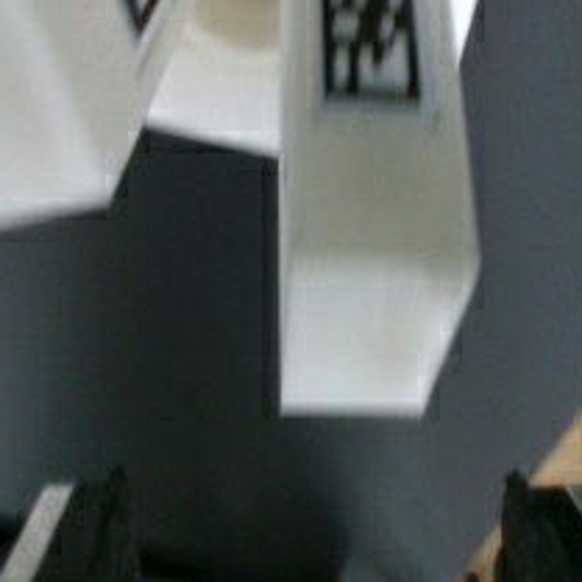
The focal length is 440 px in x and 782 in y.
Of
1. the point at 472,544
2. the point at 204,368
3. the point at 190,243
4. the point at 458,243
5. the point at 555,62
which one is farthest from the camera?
the point at 472,544

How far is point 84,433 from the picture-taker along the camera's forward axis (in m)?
0.326

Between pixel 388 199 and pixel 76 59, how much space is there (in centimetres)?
6.1

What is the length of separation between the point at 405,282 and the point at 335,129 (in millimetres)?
21

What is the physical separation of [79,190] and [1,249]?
0.616 ft

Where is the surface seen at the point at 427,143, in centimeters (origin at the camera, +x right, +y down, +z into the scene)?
(2.7, -1.6, 8.6)

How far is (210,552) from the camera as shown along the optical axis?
1.360ft

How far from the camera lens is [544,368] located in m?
0.268

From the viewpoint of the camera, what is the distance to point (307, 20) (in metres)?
0.091

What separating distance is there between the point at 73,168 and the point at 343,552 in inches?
14.04

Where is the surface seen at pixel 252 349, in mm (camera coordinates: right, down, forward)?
(-24, 20, 271)

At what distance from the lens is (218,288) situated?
24.8 centimetres

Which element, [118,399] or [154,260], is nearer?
[154,260]

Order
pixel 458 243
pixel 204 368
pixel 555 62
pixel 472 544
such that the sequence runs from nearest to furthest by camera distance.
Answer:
pixel 458 243 → pixel 555 62 → pixel 204 368 → pixel 472 544

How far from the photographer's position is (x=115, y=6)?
9.3 centimetres

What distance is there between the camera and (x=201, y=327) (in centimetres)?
26.4

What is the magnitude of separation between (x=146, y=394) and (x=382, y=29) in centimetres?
24.9

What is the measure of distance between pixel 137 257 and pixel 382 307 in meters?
0.184

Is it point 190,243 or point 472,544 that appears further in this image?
point 472,544

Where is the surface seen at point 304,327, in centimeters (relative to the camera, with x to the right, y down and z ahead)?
(0.3, 0.4, 8.9)

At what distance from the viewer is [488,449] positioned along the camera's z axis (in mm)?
311

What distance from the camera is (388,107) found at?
8.7 cm

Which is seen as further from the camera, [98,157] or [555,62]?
[555,62]
